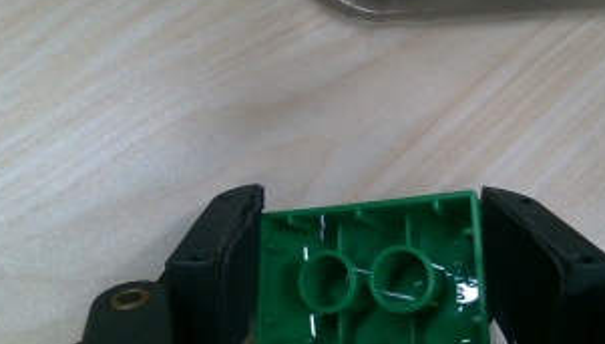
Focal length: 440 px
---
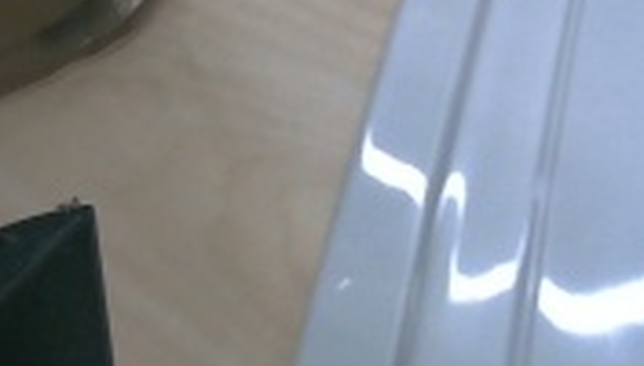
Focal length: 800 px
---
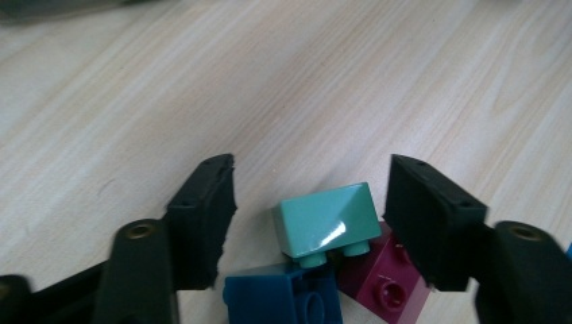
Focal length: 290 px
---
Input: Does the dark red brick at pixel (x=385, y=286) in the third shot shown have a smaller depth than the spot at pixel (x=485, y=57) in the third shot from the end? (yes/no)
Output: yes
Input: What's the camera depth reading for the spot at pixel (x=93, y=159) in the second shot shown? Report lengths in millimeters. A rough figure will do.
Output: 169mm
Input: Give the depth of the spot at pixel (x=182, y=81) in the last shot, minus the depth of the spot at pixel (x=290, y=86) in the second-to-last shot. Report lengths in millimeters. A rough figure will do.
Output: -38mm
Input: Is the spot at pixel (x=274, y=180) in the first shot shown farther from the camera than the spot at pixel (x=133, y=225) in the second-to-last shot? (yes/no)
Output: no
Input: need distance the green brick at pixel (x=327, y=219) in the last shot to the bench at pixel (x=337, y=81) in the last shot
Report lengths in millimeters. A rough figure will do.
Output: 77mm
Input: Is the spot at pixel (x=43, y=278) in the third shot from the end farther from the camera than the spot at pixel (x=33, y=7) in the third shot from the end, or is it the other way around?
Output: the spot at pixel (x=33, y=7) in the third shot from the end
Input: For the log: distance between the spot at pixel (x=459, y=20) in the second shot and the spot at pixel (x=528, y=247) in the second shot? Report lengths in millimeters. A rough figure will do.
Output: 52mm
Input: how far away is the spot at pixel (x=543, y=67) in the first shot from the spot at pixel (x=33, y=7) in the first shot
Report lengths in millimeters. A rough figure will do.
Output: 149mm
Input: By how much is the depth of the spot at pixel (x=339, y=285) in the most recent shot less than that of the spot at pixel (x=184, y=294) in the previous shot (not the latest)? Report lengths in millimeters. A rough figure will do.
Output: 39mm
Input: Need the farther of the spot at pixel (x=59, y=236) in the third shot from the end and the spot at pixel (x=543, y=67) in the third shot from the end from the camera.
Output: the spot at pixel (x=543, y=67) in the third shot from the end
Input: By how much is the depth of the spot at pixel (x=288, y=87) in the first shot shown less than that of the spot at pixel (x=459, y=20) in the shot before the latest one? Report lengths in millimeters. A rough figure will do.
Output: 37mm
